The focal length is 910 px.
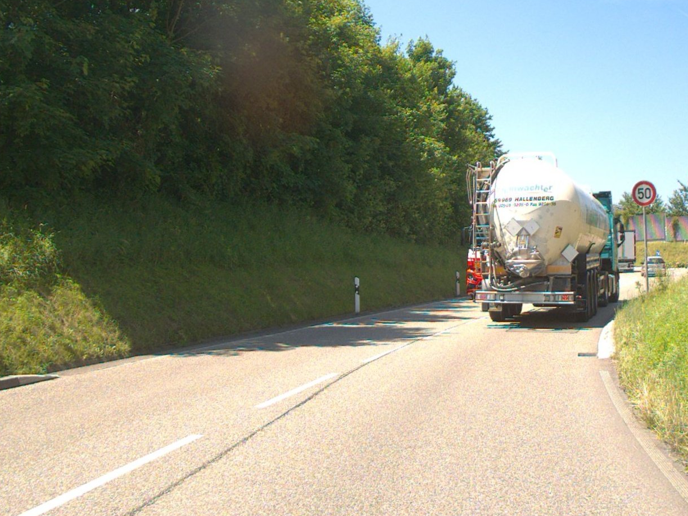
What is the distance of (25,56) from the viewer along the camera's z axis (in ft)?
55.9

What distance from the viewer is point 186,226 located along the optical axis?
23.6 meters

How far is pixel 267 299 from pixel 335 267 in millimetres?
7680

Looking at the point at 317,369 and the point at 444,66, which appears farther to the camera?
the point at 444,66

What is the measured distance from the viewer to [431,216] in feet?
152

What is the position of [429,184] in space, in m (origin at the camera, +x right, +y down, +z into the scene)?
(4.23, -3.48, 44.99)

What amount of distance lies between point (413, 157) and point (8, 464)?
112 ft

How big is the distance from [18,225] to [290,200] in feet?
54.0

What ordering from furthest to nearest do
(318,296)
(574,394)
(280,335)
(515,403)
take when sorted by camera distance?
(318,296) > (280,335) > (574,394) > (515,403)

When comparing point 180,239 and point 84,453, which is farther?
point 180,239

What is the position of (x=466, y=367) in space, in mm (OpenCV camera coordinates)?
(1782, 1512, 13091)

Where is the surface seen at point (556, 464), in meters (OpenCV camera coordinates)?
(1.62, 1.50, 6.82)

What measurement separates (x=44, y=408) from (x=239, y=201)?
793 inches

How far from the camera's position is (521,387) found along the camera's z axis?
435 inches

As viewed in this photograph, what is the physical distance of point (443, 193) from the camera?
4572cm

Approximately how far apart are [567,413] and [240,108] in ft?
68.7

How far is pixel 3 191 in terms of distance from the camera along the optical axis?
1803 cm

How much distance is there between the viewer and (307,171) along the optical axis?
34944 millimetres

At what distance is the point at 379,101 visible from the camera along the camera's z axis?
3917 centimetres

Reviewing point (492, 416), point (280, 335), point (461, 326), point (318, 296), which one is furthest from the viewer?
point (318, 296)

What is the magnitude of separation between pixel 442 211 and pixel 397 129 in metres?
8.69

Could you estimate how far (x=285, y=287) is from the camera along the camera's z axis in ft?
84.1

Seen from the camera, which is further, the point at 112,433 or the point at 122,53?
the point at 122,53
